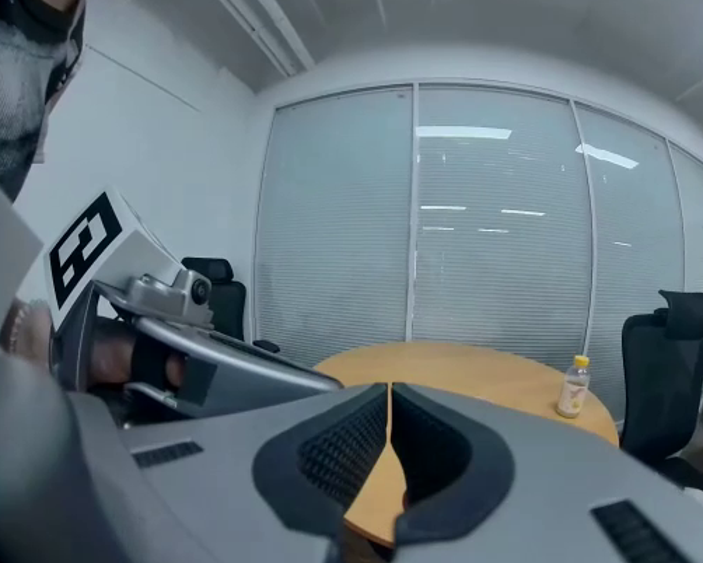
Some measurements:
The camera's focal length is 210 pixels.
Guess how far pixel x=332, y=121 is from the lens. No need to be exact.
127 cm.
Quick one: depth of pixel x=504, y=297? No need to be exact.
95 cm.
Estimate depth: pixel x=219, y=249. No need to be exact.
144 cm.
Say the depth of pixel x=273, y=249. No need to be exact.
144 cm.
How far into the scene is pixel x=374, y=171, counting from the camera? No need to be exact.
118 cm.
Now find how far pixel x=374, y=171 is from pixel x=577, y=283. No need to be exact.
138 cm.
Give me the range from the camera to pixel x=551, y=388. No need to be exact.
47 cm.
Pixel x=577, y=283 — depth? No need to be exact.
78 cm.
